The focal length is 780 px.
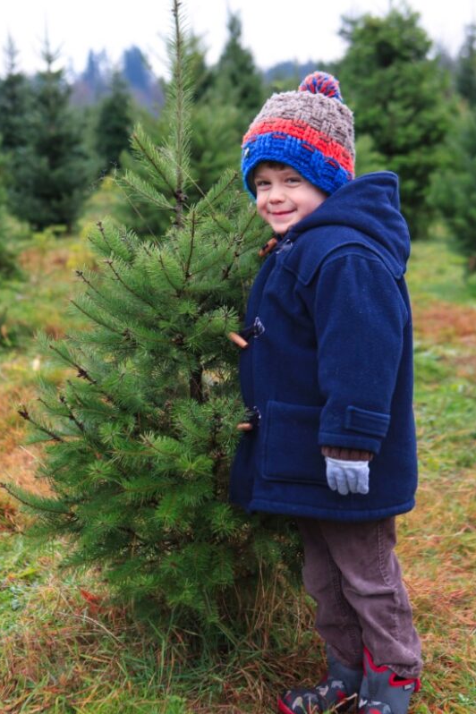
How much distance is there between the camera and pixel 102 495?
246cm

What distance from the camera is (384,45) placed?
1367cm

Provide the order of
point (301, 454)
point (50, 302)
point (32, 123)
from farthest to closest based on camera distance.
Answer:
point (32, 123)
point (50, 302)
point (301, 454)

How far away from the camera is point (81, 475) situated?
2.45 metres

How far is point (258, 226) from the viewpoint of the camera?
261 cm

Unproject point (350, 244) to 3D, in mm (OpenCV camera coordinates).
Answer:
(314, -314, 2163)

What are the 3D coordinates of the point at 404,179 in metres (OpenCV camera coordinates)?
(2.95, -3.15, 13.65)

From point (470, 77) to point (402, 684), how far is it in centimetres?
2815

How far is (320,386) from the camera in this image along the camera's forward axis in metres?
2.15

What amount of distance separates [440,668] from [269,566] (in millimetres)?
718

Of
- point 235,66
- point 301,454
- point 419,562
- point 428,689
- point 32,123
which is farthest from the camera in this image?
point 235,66

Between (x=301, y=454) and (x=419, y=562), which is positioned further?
(x=419, y=562)

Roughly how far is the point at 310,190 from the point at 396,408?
2.35 ft

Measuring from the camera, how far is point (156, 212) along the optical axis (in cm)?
793

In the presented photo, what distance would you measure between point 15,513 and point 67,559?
51.0 inches

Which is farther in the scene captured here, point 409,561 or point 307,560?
point 409,561

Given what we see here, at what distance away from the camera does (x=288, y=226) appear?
2399 millimetres

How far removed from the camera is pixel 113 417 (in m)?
2.41

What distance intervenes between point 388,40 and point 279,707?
13030 mm

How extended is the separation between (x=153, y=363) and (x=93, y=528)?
0.54 meters

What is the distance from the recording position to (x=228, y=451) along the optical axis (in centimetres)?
239

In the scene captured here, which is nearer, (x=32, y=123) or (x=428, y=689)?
(x=428, y=689)

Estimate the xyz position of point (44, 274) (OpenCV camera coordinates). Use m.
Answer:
(-2.40, -1.03, 9.64)
